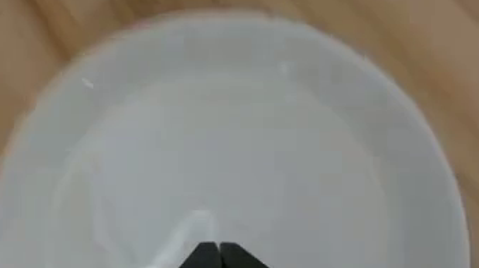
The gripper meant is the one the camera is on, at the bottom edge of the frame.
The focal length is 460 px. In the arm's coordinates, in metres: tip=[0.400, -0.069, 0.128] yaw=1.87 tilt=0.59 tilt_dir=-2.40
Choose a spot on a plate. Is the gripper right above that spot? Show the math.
Plate: pixel (298, 167)
Where the gripper would land: (270, 261)
Gap right in the image ≈ 0.016 m
Gap up in the image ≈ 0.047 m
Image right, in the arm's axes = (cos(yaw), sin(yaw)) = (cos(1.87), sin(1.87)) = (-0.295, 0.956)
Image up, in the arm's axes = (-sin(yaw), cos(yaw)) = (-0.956, -0.295)
Move = gap right × image right + gap up × image up = 0.016 × (-0.295, 0.956) + 0.047 × (-0.956, -0.295) = (-0.050, 0.001) m
Goal = tip + move = (0.400, -0.069) + (-0.050, 0.001) = (0.350, -0.068) m
Length of the move = √((-0.050)² + 0.001²) = 0.050 m
Lined up (within 0.02 m)? 0.050 ≥ 0.02, so no
